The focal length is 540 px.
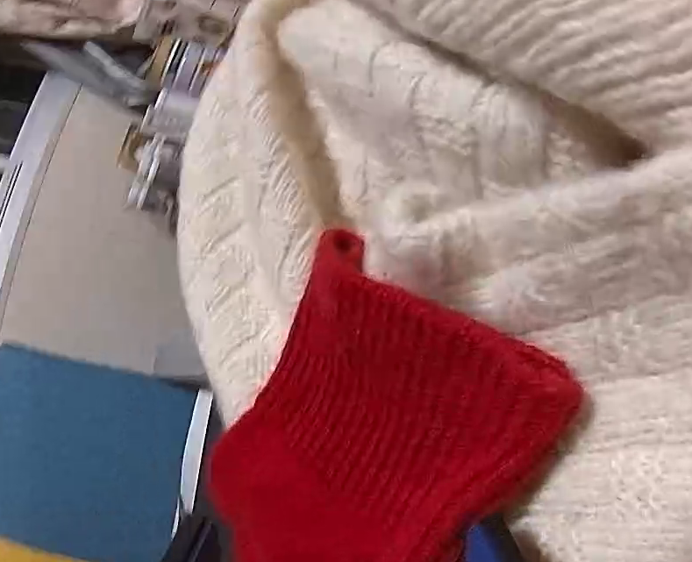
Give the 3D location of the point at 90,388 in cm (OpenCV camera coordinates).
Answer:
(-49.2, 19.3, 94.7)

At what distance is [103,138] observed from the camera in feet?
4.225

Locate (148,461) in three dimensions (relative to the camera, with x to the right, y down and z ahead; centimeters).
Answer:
(-37.6, 33.2, 93.7)

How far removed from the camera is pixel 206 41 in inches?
44.33

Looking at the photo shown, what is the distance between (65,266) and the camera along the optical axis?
1.213m

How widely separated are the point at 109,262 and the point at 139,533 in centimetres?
66.6

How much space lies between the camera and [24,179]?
4.004ft

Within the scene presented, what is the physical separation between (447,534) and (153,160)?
1.196m

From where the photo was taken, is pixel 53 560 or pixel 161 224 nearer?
pixel 53 560

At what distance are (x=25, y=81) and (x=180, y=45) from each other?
24.55 inches

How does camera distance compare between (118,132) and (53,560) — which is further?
(118,132)

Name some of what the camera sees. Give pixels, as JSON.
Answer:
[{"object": "cream knit sweater", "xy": [691, 207]}]

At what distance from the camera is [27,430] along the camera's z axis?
0.897 meters

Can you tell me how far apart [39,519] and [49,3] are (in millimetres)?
1209

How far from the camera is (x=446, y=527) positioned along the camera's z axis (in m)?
0.100

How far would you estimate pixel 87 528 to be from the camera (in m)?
0.870

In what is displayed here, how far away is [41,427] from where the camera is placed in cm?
90.4
